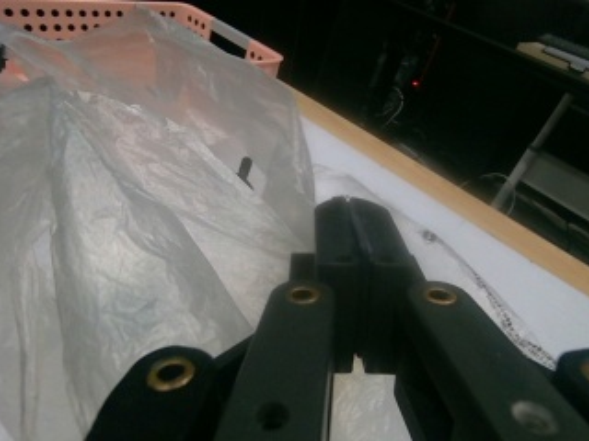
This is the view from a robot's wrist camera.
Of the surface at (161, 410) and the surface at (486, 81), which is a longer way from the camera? The surface at (486, 81)
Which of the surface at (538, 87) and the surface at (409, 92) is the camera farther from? The surface at (409, 92)
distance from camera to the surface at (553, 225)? About 1.76 meters
